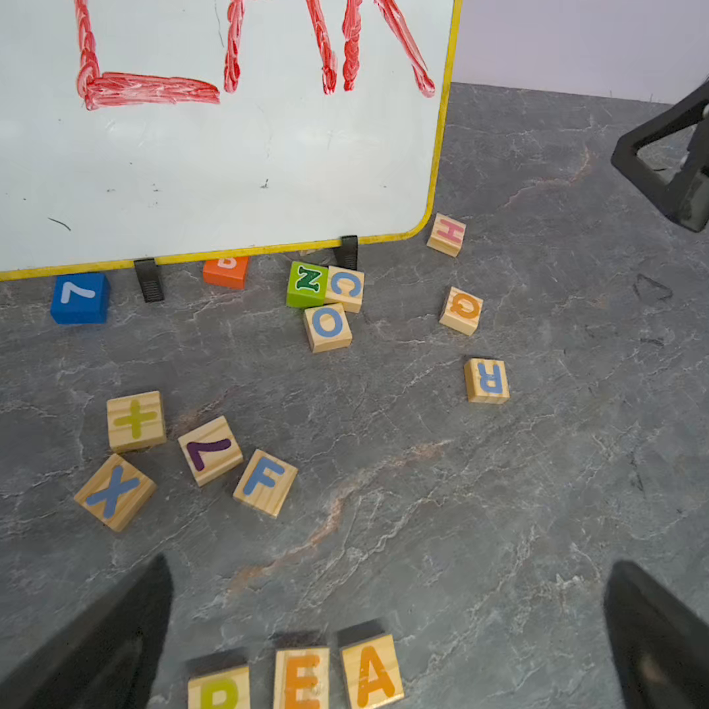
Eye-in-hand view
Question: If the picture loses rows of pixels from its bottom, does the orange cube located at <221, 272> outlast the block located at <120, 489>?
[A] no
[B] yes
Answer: [B] yes

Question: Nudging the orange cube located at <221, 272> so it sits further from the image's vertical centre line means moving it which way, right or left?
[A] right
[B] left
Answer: [B] left

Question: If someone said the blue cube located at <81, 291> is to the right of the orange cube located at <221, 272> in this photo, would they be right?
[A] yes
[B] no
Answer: [B] no

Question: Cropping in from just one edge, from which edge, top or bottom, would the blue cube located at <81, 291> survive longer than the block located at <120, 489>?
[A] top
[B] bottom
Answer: [B] bottom

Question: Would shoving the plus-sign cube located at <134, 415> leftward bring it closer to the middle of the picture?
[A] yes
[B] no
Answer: [B] no

